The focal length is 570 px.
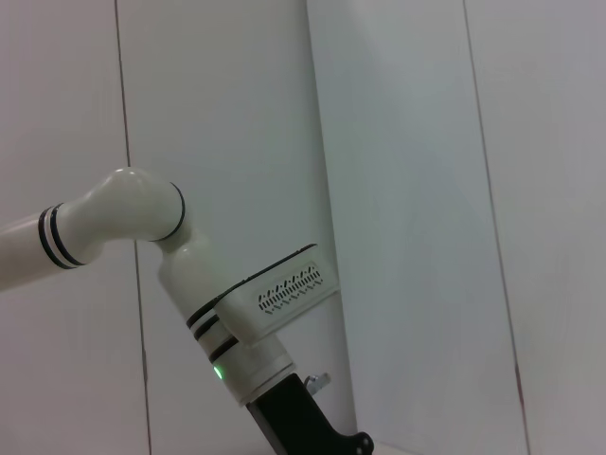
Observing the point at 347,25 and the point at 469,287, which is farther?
the point at 347,25

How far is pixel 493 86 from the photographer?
69.6 cm

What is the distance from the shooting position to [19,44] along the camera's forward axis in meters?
0.869

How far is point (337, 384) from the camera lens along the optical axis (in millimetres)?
1048

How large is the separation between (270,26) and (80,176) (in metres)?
0.443

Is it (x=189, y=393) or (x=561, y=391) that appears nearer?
(x=561, y=391)

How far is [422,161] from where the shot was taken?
82.1 cm

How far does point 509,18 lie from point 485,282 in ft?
1.037

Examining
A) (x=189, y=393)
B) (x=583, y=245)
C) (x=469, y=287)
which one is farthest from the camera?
(x=189, y=393)

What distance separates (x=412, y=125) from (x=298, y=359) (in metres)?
0.460

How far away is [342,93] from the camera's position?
39.42 inches

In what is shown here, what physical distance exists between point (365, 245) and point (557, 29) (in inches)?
18.19

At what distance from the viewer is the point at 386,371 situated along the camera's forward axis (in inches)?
36.99

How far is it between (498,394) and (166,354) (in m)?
0.511

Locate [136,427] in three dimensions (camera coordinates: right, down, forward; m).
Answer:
(-0.267, 0.308, 0.896)

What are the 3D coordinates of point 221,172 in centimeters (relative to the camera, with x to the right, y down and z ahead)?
(-15.3, -9.9, 99.0)

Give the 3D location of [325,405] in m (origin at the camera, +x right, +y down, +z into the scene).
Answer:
(0.028, 0.316, 1.034)

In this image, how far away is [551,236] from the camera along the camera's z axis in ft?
2.072

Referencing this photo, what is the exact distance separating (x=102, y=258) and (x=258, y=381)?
0.540 m

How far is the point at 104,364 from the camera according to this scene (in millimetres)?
888

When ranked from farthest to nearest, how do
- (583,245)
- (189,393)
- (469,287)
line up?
(189,393), (469,287), (583,245)

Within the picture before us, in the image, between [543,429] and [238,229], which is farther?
[238,229]

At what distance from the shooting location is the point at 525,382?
674mm
